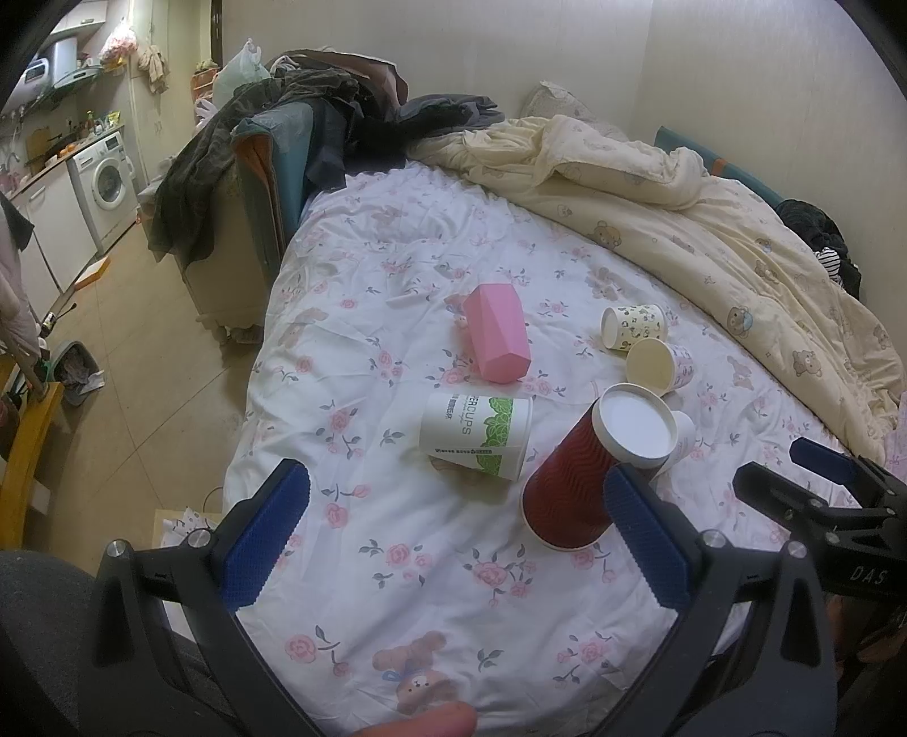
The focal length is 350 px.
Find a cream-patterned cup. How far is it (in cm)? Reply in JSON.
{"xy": [632, 326], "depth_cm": 38.2}
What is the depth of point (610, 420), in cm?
18.5
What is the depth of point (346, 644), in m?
0.164
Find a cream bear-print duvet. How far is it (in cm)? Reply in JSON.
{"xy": [709, 227], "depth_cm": 60.0}
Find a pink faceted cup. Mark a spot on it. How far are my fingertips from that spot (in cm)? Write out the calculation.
Where the fingertips would meet: at (454, 455), depth ≈ 13.1 cm
Pink faceted cup: at (497, 335), depth ≈ 33.8 cm
Forward = object depth − fingertip depth = 33.8 − 13.1 = 20.7 cm
Right of the fingertips ≈ 4.2 cm
Down from the fingertips ≈ -6.3 cm
Total distance = √(forward² + right² + down²) = √(20.7² + 4.2² + (-6.3)²) = 22.0 cm
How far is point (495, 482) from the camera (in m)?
0.280
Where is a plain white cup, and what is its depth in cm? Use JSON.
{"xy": [683, 440], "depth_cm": 26.8}
